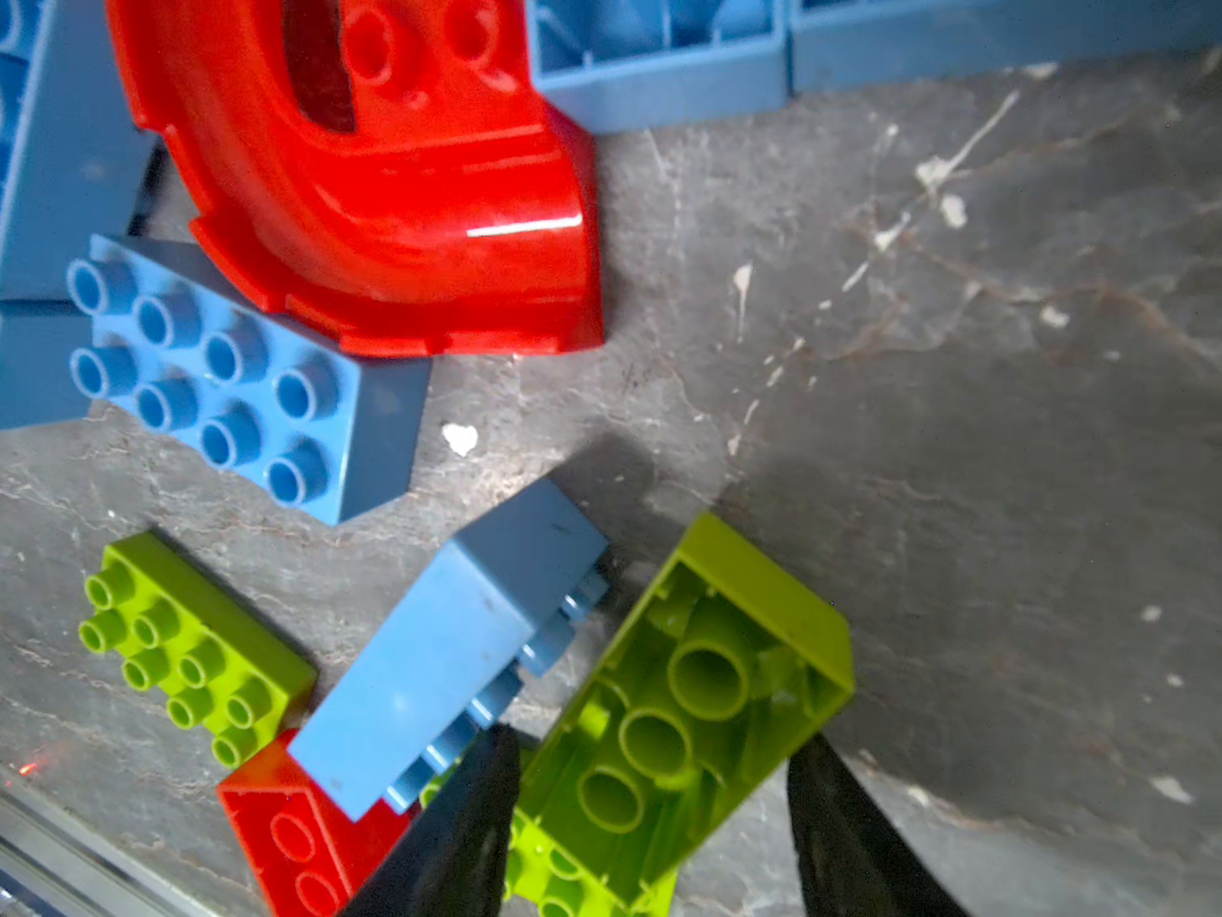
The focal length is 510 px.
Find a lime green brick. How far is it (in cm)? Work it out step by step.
Pixel: (196, 651)
Edges: (98, 572), (280, 727)
Size in pixels = √((280 - 98)² + (727 - 572)²) = 239 px
Real size ≈ 6.0 cm
Depth = focal length · real size / size in pixels = 510 · 6.0 / 239 = 12.8 cm
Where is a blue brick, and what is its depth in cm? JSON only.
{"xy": [299, 415], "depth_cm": 9.1}
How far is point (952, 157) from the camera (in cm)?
7.5
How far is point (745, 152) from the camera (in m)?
0.082
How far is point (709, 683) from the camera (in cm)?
8.6
